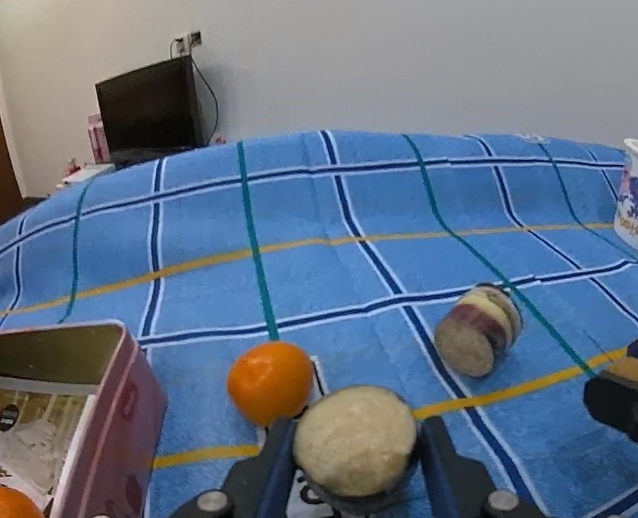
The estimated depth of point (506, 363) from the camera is 7 inches.
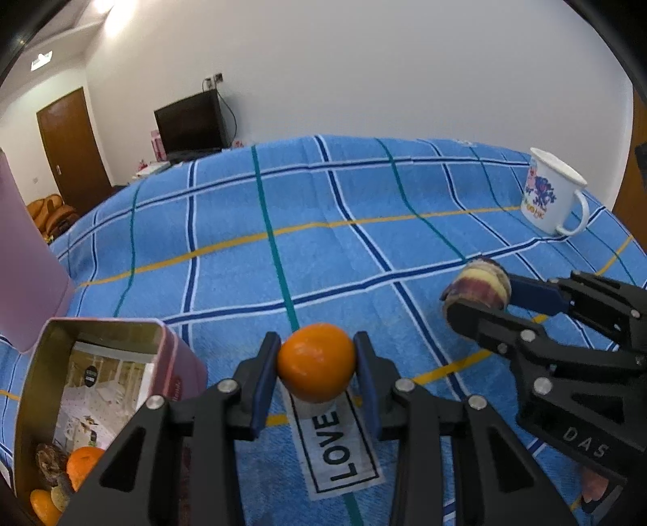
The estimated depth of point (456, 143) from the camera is 11 inches.
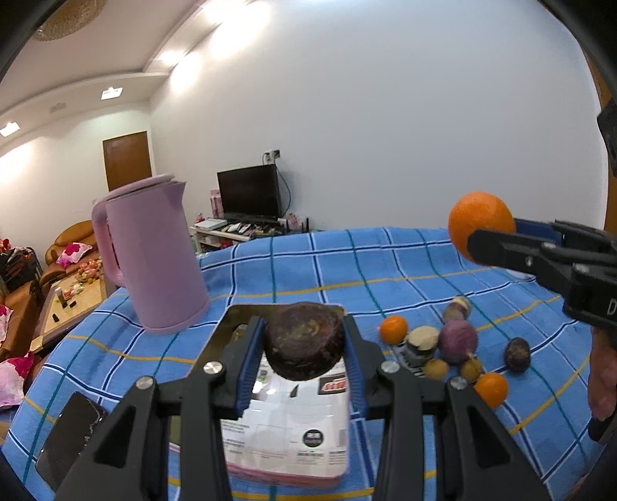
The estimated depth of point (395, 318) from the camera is 10 inches.
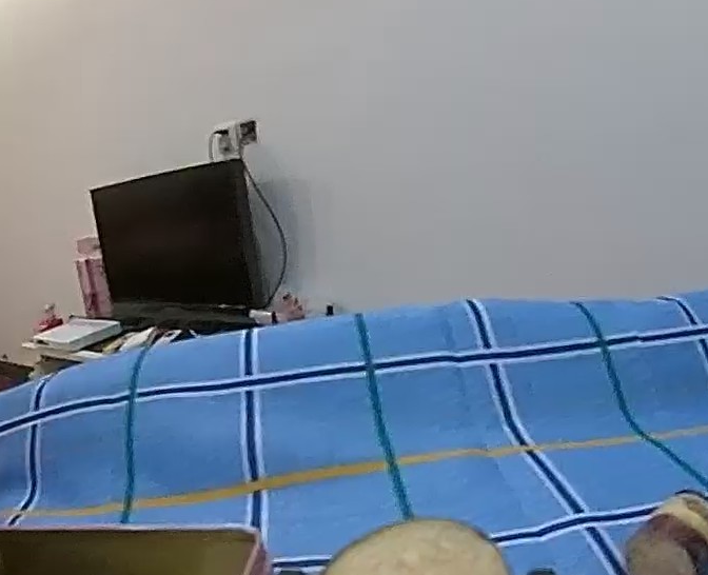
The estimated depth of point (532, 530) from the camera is 11 inches.
